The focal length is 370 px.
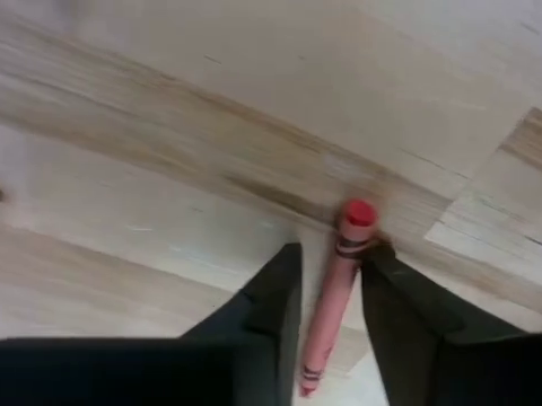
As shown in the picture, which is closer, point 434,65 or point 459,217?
point 434,65

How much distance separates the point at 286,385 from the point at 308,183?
42mm

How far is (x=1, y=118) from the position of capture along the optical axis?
7.6 cm

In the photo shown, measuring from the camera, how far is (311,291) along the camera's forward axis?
10.2cm

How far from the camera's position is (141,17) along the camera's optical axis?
65mm

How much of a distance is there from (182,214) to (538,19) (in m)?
0.083

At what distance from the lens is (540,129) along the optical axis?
74mm

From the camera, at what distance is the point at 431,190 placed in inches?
3.30

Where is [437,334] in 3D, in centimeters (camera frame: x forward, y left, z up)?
(5.8, -2.8, -2.2)

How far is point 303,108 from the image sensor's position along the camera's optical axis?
73 mm

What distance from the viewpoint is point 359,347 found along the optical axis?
0.116m

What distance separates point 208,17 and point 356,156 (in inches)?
1.56

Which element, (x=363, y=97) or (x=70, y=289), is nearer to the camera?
(x=363, y=97)

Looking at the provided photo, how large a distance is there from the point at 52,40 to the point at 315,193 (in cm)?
5.9

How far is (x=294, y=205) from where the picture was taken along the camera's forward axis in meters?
0.086

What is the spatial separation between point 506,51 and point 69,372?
84mm

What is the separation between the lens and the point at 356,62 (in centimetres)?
6.8

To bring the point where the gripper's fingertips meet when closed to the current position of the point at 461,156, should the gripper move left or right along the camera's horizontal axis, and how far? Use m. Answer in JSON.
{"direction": "right", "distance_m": 0.023}

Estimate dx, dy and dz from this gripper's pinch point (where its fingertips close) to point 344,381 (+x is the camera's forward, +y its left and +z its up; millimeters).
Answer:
(21, -6, -46)

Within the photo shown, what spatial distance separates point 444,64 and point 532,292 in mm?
79

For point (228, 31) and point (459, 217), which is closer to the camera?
point (228, 31)

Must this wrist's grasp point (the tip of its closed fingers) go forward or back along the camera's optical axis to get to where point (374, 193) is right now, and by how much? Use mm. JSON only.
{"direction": "back", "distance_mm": 23}

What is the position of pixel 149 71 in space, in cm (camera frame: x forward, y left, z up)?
(7.0, 2.2, 2.4)

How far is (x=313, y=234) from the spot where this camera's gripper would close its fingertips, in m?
0.022

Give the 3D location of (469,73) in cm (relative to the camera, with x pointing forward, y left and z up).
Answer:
(6.9, -3.9, 2.6)
